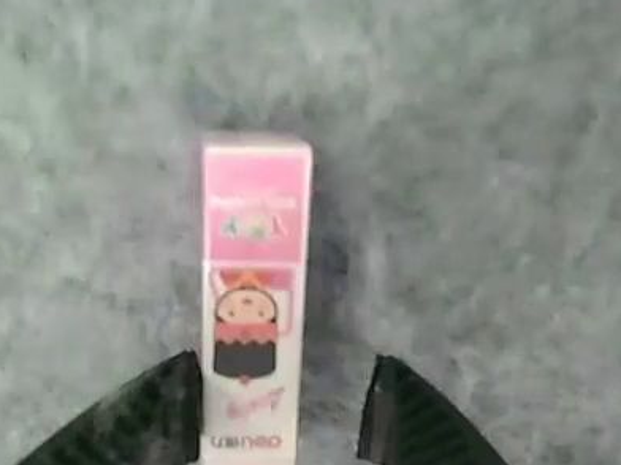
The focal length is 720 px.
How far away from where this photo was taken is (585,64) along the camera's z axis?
12.0 cm

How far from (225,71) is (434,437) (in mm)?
65

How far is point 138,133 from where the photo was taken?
0.381 feet

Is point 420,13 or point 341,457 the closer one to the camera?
point 420,13

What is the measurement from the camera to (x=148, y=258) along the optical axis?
0.12 meters

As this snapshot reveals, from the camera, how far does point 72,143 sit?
0.12m

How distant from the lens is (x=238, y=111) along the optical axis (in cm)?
11.8

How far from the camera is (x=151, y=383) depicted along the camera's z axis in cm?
11.5

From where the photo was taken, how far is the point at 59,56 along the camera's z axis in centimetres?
11.0

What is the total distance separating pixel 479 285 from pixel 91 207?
69mm

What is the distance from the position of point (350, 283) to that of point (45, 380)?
59 mm

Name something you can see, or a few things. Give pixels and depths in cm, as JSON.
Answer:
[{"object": "pink eraser", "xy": [255, 304], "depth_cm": 11.3}]

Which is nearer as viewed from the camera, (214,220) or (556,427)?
(214,220)

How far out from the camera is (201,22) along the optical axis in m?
0.11

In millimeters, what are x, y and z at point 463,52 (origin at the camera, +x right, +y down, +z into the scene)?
(24, -28, 117)

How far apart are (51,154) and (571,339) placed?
0.10 meters

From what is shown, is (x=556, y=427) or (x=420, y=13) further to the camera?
(x=556, y=427)

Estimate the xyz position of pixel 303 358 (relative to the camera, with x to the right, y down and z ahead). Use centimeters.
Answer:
(-0.1, 2.4, 13.4)
